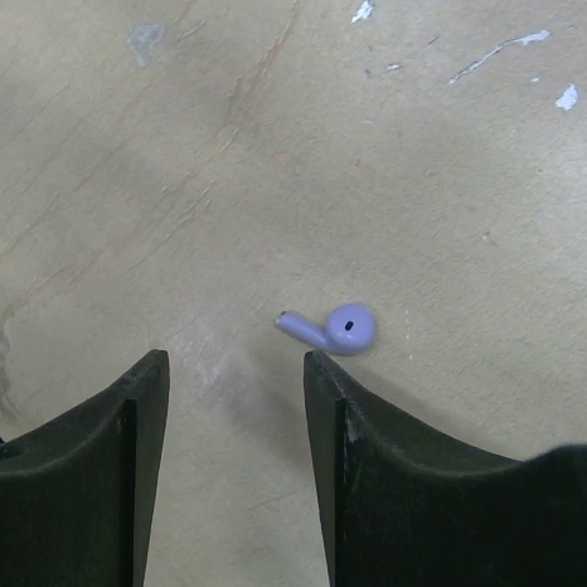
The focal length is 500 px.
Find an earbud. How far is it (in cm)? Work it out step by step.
Location: (348, 330)
Opposite edges: (280, 329), (374, 329)
Span in the image = 374 − 280 = 94 px
Actual span ≈ 3.3 cm
Depth = focal length × actual span / span in the image = 500 × 3.3 / 94 = 17.6 cm
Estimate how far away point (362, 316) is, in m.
0.166
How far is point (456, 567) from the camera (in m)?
0.053
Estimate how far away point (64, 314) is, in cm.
21.2
